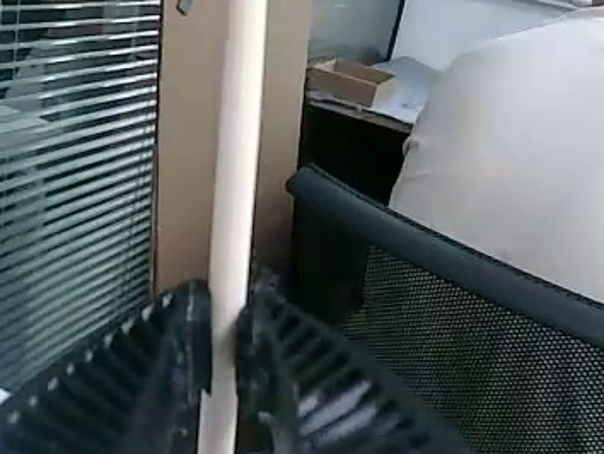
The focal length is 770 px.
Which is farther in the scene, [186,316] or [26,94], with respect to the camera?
[26,94]

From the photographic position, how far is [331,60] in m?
1.748

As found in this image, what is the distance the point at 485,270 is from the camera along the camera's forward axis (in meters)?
0.550

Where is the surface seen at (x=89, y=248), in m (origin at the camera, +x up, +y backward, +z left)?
(-0.034, -1.192, 0.333)

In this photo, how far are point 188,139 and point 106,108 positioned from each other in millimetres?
133

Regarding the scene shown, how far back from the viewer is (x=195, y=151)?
47.10 inches

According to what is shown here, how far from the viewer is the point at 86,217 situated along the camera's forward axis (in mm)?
1165

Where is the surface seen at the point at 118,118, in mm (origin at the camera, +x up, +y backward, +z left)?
(168, -1172, 285)

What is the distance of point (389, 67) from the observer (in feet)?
6.721

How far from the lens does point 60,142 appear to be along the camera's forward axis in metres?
1.081

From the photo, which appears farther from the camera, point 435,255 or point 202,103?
point 202,103

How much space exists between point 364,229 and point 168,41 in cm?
63.8

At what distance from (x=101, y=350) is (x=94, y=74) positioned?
3.484 ft

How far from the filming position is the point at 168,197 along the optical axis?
1.175 metres

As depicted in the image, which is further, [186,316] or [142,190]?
[142,190]

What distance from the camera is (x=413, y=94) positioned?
1817mm

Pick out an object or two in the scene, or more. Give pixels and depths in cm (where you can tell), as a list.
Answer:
- brown board [282, 110]: 139.4 cm
- black mesh chair [495, 350]

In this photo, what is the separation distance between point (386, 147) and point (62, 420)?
1.608m
